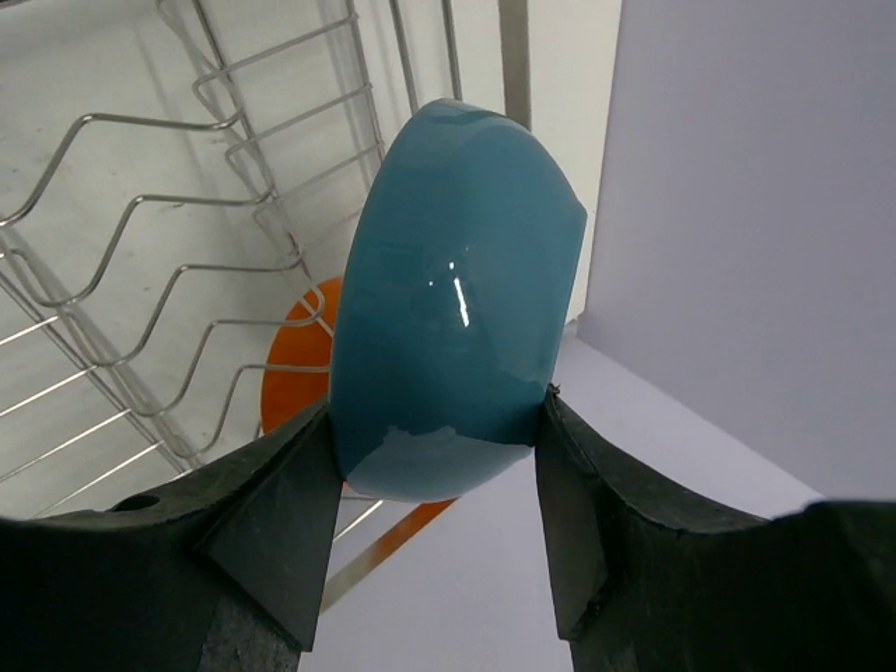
1. Determine the distance from the blue bowl near (468, 244) to the orange bowl near (300, 346). Write numbers in words.
sixteen centimetres
2. I'm wondering whether the blue bowl near (468, 244) is less wide than 2.3 centimetres. Answer yes or no.
no
3. Camera-to-blue bowl near (468, 244) range? Write numbers in words.
eleven centimetres
